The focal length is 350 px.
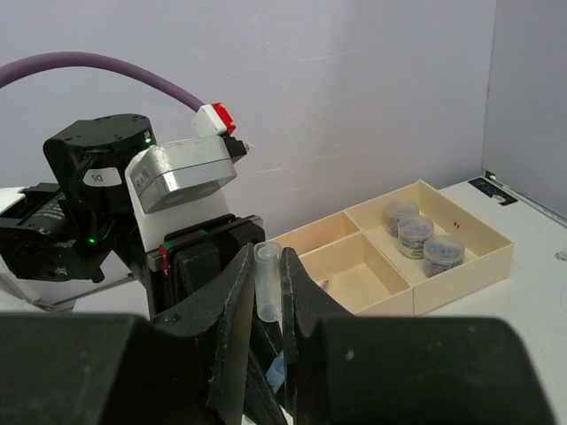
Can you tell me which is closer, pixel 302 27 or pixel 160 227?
pixel 160 227

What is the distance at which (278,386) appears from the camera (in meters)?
0.200

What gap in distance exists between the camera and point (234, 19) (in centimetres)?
54.9

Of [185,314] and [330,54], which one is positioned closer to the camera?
[185,314]

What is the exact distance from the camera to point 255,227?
21.5cm

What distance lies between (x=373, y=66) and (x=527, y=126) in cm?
31.0

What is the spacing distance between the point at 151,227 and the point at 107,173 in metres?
0.065

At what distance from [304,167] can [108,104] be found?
37.0cm

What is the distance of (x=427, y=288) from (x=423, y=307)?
0.040 meters

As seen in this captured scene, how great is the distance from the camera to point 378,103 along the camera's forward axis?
669 millimetres

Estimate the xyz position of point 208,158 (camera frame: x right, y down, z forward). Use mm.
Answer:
(-37, -29, 170)

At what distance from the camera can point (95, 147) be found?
8.43 inches

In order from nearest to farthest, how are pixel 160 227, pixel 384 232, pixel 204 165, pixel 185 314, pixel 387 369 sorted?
pixel 387 369, pixel 185 314, pixel 204 165, pixel 160 227, pixel 384 232

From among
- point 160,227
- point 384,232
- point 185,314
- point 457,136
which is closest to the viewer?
point 185,314

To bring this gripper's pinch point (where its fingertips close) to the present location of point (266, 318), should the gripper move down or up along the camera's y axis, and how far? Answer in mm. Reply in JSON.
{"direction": "down", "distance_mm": 31}

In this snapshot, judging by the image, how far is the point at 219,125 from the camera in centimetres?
19.1

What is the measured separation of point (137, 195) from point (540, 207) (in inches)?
28.93

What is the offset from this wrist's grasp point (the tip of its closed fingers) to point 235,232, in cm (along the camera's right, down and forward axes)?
(-2.3, -0.8, 5.9)

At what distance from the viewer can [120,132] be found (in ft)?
0.749

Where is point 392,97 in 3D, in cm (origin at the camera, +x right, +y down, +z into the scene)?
(21.0, -23.3, 67.0)

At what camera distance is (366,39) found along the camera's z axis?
605 mm

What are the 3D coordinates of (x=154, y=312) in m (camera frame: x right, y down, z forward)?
(-0.081, 0.059, 0.215)

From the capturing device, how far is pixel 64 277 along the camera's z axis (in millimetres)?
273

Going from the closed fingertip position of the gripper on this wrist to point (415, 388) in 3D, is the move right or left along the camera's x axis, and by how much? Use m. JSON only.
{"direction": "right", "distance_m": 0.018}

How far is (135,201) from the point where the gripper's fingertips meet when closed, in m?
0.085

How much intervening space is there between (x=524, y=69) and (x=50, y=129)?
2.692ft
